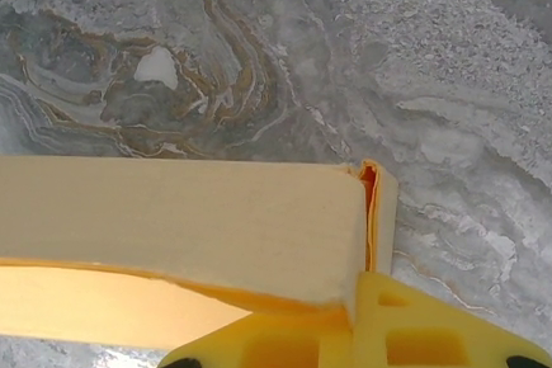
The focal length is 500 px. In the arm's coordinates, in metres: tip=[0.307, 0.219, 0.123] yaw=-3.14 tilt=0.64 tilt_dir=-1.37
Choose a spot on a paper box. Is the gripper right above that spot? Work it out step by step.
Paper box: pixel (155, 217)
Where the gripper would land: (390, 252)
Offset right in the image: about -0.035 m
Offset up in the image: about 0.016 m
Image right, in the arm's axes = (cos(yaw), sin(yaw)) = (cos(-3.14), sin(-3.14)) = (-1.000, -0.002)
Image up, in the arm's axes = (-sin(yaw), cos(yaw)) = (0.002, -1.000)
Move = offset right * image right + offset up * image up = -0.035 * (-1.000, -0.002) + 0.016 * (0.002, -1.000) = (0.035, -0.016) m
Target = tip + move = (0.307, 0.219) + (0.035, -0.016) = (0.342, 0.203) m
Length of the move = sqrt(0.035^2 + (-0.016)^2) = 0.038 m
Lined up (within 0.02 m)? 0.038 >= 0.02, so no
